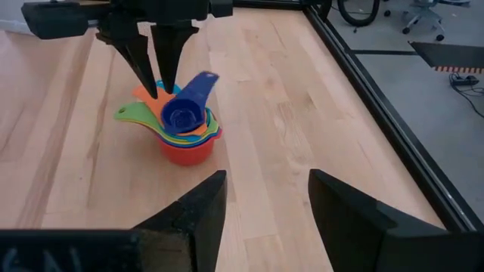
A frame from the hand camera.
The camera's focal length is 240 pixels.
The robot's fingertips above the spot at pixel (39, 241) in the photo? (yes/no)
Yes.
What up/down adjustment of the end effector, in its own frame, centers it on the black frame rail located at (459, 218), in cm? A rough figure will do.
Go 18 cm down.
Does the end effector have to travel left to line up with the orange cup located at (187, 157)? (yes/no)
yes
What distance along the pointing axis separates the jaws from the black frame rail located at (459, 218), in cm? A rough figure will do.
Looks like 19 cm.
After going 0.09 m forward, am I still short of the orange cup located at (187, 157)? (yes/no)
yes
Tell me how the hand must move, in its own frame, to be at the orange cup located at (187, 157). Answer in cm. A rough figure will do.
Shift 9 cm left, 9 cm down and 20 cm forward.
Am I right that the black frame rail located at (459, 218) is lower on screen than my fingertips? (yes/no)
Yes.
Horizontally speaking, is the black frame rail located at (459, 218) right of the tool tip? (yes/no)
yes
